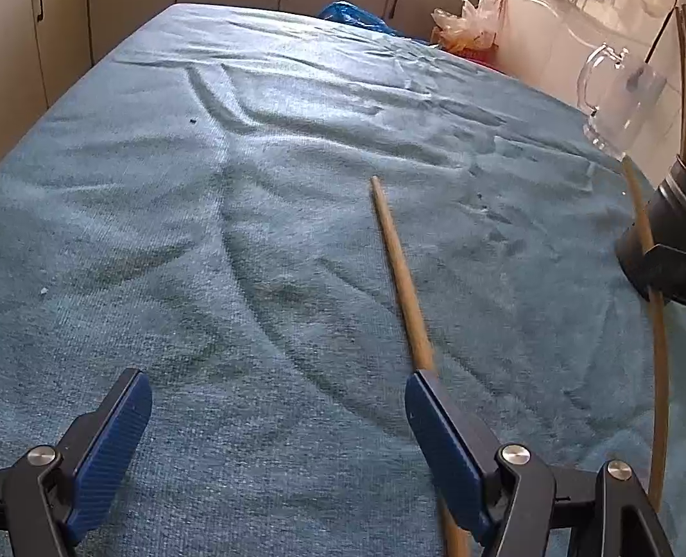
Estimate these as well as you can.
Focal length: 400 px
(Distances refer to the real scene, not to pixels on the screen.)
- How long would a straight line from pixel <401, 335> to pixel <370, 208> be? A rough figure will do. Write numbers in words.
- Eight centimetres.
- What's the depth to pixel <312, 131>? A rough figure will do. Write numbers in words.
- Twenty-five centimetres.
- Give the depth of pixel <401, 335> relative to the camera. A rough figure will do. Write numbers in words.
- Seventeen centimetres.
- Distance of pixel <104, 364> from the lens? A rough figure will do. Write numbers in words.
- Twelve centimetres.
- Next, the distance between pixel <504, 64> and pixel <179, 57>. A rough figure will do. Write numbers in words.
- One hundred nine centimetres.
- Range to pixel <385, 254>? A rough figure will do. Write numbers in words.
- Nineteen centimetres.
